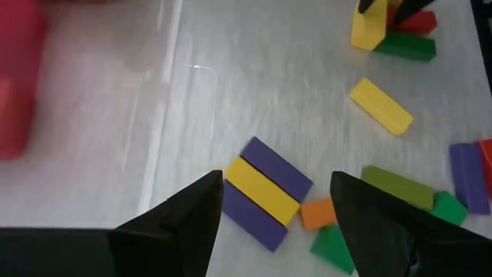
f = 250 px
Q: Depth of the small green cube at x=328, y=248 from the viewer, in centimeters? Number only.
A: 21.3
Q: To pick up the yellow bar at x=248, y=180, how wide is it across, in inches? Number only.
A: 0.9
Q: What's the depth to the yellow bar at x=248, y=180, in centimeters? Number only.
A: 23.5
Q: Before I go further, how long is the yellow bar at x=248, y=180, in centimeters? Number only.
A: 7.4
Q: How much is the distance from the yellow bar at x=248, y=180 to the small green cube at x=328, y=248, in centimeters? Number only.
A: 9.1
